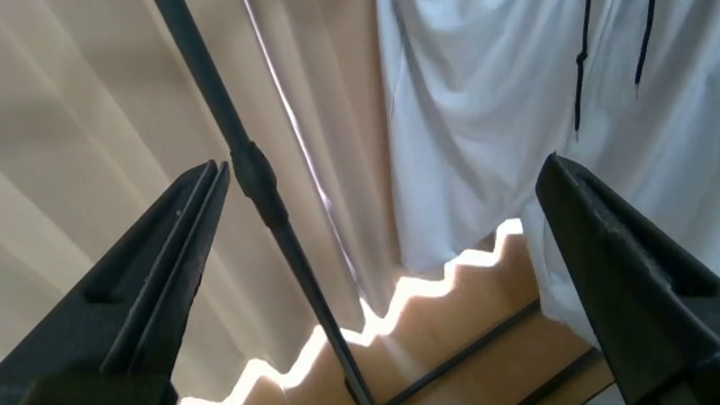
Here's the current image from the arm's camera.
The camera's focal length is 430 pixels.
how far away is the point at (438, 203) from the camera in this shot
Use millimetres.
619 millimeters
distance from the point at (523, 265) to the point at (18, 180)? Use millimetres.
1075 millimeters
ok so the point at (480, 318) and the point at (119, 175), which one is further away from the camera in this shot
the point at (480, 318)
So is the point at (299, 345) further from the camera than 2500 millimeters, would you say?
no
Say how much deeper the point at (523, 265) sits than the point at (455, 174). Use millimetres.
574 millimeters
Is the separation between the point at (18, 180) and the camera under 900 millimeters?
yes
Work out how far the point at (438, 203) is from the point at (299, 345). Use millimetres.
618 millimeters
